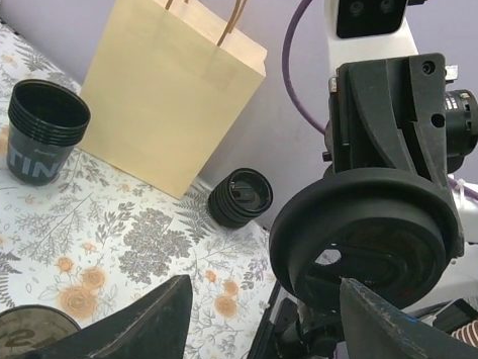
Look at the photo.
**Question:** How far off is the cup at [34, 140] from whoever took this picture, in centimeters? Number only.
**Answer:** 47.8

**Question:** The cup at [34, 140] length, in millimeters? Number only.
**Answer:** 137

